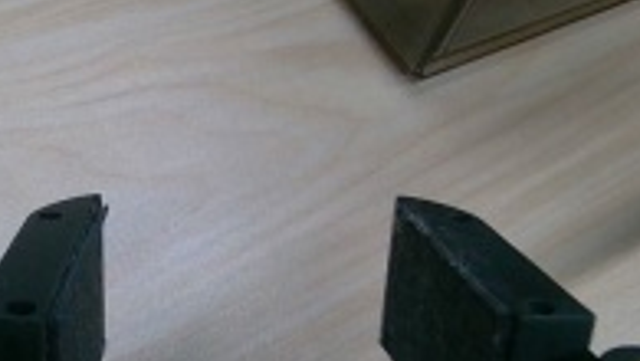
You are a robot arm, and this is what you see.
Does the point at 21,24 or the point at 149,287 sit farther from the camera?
The point at 21,24 is further away.
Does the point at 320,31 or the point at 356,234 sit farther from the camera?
The point at 320,31 is further away.
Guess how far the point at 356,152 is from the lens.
Around 16.0 centimetres.
